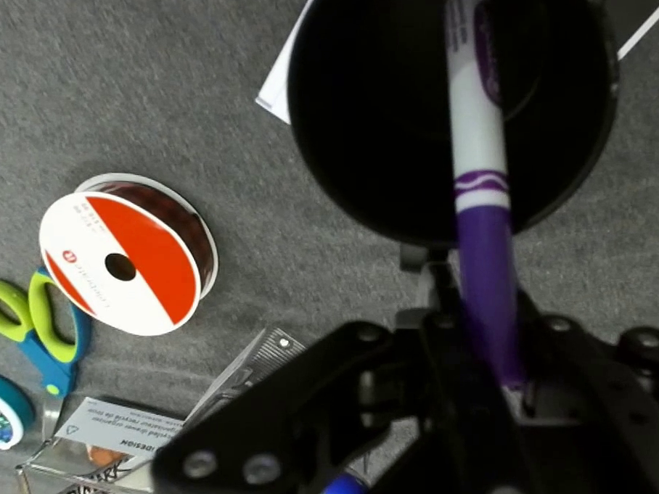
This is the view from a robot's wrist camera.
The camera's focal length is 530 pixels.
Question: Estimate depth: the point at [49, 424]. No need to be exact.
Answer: 48cm

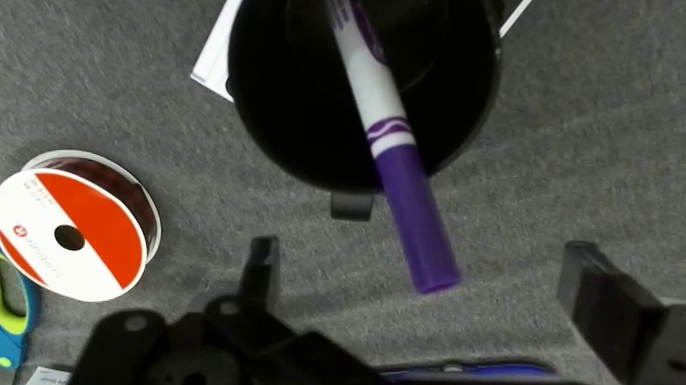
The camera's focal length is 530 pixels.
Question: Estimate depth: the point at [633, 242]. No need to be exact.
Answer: 33cm

